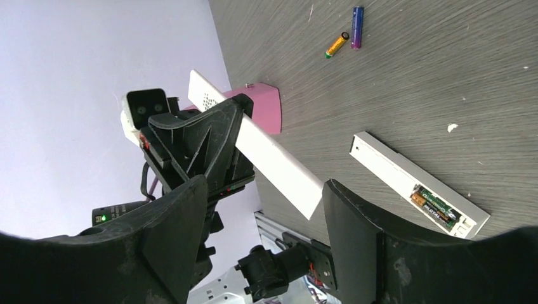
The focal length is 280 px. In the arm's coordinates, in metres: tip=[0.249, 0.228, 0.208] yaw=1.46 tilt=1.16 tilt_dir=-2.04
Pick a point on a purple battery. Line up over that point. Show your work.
Purple battery: pixel (357, 21)
Going straight down, the gripper lands at: (309, 171)
Error right in the image ~ -0.151 m, after correcting for the viewing angle (in raw pixels, the point is right of the landing spot)
Error up in the image ~ 0.059 m
Image right, in the arm's axes = (cos(yaw), sin(yaw)) = (cos(1.46), sin(1.46)) = (0.111, 0.994)
Image up, in the arm's axes = (-sin(yaw), cos(yaw)) = (-0.994, 0.111)
Move = error right * image right + error up * image up = -0.151 * (0.111, 0.994) + 0.059 * (-0.994, 0.111) = (-0.075, -0.144) m
Target = tip + move = (0.249, 0.228) + (-0.075, -0.144) = (0.174, 0.084) m
Distance to move = sqrt((-0.075)**2 + (-0.144)**2) = 0.162 m
Lined up before the move (within 0.02 m)? 0.162 >= 0.02, so no
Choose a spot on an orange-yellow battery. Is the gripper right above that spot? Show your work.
Orange-yellow battery: pixel (344, 36)
Going straight down, the gripper lands at: (309, 171)
Error right in the image ~ -0.170 m, after correcting for the viewing angle (in raw pixels, the point is right of the landing spot)
Error up in the image ~ 0.041 m
Image right, in the arm's axes = (cos(yaw), sin(yaw)) = (cos(1.46), sin(1.46)) = (0.111, 0.994)
Image up, in the arm's axes = (-sin(yaw), cos(yaw)) = (-0.994, 0.111)
Move = error right * image right + error up * image up = -0.170 * (0.111, 0.994) + 0.041 * (-0.994, 0.111) = (-0.060, -0.164) m
Target = tip + move = (0.249, 0.228) + (-0.060, -0.164) = (0.189, 0.064) m
Distance to move = sqrt((-0.060)**2 + (-0.164)**2) = 0.175 m
Lined up (within 0.02 m)? 0.175 >= 0.02, so no
